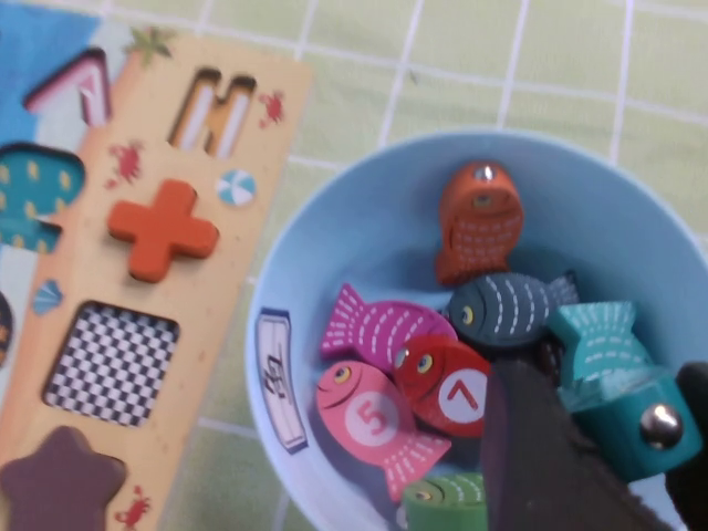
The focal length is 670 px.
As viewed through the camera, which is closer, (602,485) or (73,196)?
(602,485)

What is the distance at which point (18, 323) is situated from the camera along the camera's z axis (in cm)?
20.9

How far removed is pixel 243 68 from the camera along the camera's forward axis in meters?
0.249

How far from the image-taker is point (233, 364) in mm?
207

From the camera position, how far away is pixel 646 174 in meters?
0.233

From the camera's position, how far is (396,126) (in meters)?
0.242

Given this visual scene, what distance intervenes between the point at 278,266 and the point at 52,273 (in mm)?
85

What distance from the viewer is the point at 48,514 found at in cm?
18.3

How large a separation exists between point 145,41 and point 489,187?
0.484 ft

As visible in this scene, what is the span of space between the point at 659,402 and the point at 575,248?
105mm

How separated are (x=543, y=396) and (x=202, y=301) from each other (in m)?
0.138

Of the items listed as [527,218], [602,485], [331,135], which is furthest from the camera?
[331,135]

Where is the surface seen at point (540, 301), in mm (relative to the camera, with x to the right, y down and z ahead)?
(51, 8, 188)

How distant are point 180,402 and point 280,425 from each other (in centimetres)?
4.9

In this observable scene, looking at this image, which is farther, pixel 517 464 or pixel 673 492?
pixel 673 492

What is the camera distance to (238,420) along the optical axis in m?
0.201

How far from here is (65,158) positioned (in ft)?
0.763

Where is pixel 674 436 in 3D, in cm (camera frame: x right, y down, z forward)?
(4.6, 2.4, 9.9)

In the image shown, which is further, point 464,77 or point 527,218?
point 464,77

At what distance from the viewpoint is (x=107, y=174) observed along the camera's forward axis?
9.04 inches

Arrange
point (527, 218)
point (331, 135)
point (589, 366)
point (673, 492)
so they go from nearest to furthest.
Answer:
point (673, 492) → point (589, 366) → point (527, 218) → point (331, 135)

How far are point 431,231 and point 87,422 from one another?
116mm

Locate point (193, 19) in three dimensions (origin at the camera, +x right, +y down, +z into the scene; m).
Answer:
(-0.062, -0.097, 0.259)
